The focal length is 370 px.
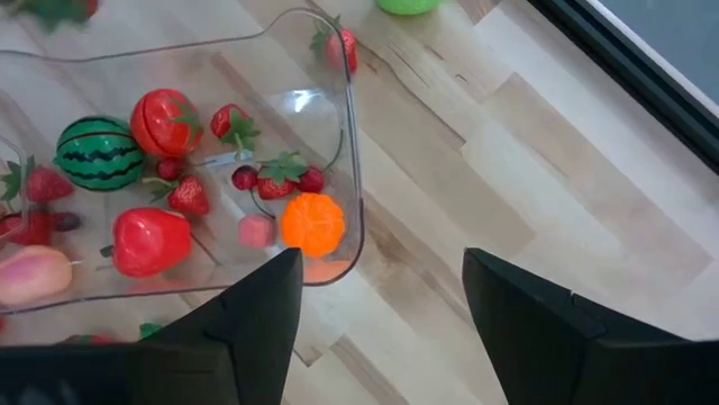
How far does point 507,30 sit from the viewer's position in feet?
1.052

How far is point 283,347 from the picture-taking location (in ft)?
0.278

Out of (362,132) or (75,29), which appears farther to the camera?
(75,29)

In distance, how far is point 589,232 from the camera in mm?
305

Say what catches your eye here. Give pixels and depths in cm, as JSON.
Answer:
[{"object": "red tomato", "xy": [161, 120], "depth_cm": 28.0}, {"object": "striped dark green watermelon", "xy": [97, 154], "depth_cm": 27.6}, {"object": "orange fruit", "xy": [311, 223], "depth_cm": 28.2}]

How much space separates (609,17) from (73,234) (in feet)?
1.672

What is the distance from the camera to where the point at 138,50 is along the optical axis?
344mm

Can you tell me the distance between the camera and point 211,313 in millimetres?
66

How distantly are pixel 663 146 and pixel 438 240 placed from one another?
0.204m

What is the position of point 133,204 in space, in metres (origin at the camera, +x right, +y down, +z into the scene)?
(-0.206, 0.003, 0.333)

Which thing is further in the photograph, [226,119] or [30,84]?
[30,84]

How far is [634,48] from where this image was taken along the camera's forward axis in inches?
11.65

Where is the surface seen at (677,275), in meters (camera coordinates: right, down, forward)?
(0.262, 0.061, 0.297)

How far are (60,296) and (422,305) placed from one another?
0.314 m

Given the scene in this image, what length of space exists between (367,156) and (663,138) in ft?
0.820

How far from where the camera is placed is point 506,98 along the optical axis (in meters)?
0.317

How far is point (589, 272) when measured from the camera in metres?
0.303
